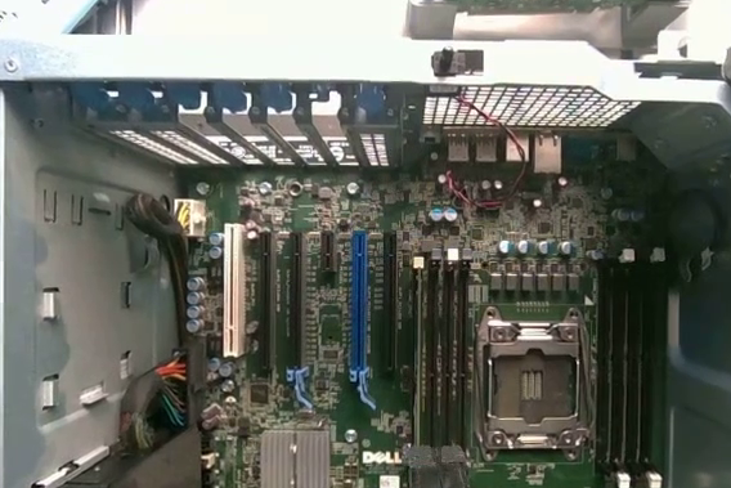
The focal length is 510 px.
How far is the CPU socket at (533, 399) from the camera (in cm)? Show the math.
Physical size ≈ 8.4 cm
Edge pixels: (532, 448), (536, 322)
Size in the image = √((536 − 532)² + (448 − 322)²) = 126 px
Depth = focal length × physical size / size in the image = 510 × 8.4 / 126 = 34.0 cm
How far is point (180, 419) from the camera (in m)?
0.315
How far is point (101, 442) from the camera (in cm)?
25.6
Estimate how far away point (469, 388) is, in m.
0.340
